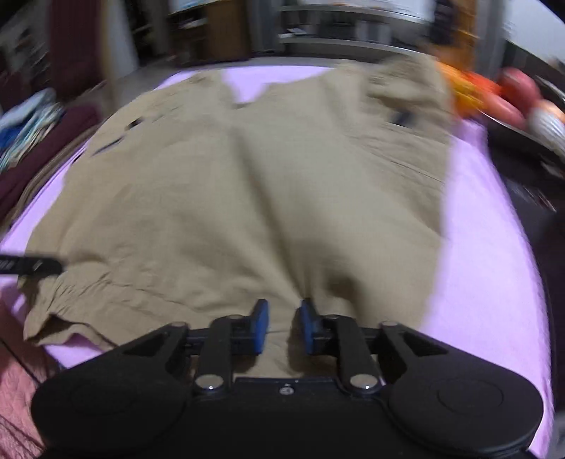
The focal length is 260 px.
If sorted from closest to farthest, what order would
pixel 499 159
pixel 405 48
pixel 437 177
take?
pixel 437 177 → pixel 499 159 → pixel 405 48

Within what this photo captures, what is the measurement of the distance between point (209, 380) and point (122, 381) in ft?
0.075

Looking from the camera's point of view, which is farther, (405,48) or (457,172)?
(405,48)

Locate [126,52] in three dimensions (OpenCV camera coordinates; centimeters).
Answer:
(-208.9, -249.0, 222.2)

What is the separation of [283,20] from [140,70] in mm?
2010

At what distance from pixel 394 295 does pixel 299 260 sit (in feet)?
0.185

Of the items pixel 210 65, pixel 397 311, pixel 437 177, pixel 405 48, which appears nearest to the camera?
pixel 397 311

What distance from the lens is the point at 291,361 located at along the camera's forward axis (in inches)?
4.66

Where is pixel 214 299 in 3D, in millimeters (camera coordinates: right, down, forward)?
(-41, 32, 140)

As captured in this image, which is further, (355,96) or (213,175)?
(355,96)

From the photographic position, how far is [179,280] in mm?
149

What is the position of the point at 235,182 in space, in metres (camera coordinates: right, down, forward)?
(-0.041, -0.048, 0.199)

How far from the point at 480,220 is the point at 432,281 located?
0.325 ft

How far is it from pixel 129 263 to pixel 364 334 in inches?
6.19

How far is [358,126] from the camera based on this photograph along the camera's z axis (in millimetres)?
255

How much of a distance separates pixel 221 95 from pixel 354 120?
20.4 cm

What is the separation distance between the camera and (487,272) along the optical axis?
15.6 centimetres

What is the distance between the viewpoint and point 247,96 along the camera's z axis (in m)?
0.351

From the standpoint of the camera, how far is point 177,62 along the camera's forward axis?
195.4 centimetres

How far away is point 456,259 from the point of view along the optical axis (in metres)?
0.165

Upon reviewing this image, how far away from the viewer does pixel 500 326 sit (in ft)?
0.425

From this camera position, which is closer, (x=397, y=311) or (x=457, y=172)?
(x=397, y=311)

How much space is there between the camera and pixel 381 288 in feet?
0.426
